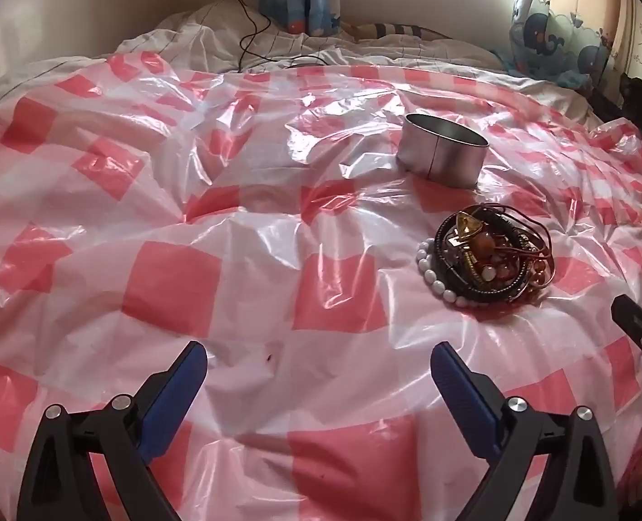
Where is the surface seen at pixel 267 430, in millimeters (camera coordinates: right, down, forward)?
(-25, 81, 114)

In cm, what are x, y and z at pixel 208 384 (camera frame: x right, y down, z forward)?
(-6.0, 6.6, 13.1)

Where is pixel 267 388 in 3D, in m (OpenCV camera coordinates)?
(-0.027, 0.065, 0.129)

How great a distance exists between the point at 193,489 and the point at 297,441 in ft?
0.20

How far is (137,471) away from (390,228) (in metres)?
0.22

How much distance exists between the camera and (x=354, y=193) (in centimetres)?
25.0

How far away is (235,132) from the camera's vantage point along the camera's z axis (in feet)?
0.98

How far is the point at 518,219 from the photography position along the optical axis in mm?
222

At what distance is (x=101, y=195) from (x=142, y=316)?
110 mm

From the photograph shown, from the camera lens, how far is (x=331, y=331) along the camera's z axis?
14.8 centimetres

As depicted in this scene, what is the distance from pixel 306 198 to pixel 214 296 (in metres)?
0.13

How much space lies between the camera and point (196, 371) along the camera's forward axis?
9.9 centimetres

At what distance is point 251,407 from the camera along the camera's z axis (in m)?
0.12

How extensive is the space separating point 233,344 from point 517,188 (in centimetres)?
32.9

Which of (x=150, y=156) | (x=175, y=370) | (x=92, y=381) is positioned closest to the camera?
(x=175, y=370)

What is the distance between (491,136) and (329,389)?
44.8 cm

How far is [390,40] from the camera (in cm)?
69.9

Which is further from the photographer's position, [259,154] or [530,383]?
[259,154]

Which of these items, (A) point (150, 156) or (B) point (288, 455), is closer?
(B) point (288, 455)

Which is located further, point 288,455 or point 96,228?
point 96,228

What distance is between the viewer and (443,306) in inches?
6.84

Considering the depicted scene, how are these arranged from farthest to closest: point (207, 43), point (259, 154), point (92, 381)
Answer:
1. point (207, 43)
2. point (259, 154)
3. point (92, 381)

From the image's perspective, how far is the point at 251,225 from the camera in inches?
7.94
